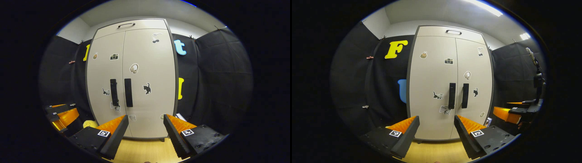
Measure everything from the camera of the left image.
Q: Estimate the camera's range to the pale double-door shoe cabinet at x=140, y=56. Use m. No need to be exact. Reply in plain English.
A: The pale double-door shoe cabinet at x=140, y=56 has a depth from the camera of 0.32 m.
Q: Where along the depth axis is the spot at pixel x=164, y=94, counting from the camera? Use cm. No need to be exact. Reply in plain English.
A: The camera is separated from the spot at pixel x=164, y=94 by 32 cm.
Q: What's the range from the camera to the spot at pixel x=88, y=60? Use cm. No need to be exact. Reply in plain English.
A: Looking through the camera, the spot at pixel x=88, y=60 is about 33 cm away.
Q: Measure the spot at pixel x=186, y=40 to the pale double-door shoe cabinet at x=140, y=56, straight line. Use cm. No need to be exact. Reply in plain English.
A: From the spot at pixel x=186, y=40 to the pale double-door shoe cabinet at x=140, y=56 it is 94 cm.
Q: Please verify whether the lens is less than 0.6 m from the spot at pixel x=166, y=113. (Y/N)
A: Y
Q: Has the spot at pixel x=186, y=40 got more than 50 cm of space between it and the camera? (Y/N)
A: Y
